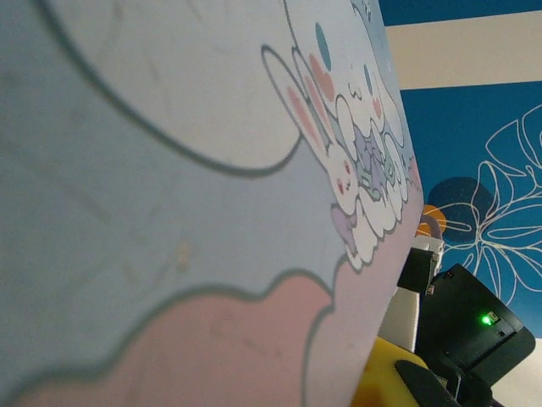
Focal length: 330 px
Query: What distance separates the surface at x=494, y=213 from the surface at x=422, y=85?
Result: 0.246 metres
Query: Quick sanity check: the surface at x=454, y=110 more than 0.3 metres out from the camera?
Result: yes
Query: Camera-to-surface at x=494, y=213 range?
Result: 0.546 metres
